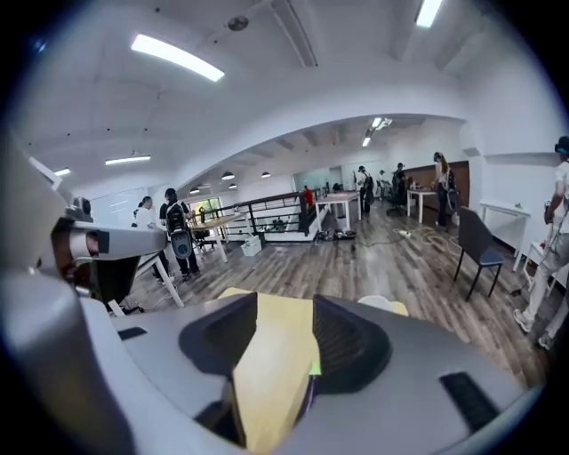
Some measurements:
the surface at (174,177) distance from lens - 3.89 m
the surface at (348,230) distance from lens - 2.60 m
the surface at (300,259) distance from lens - 2.08 m
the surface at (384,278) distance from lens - 1.28 m
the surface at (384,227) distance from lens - 2.68 m
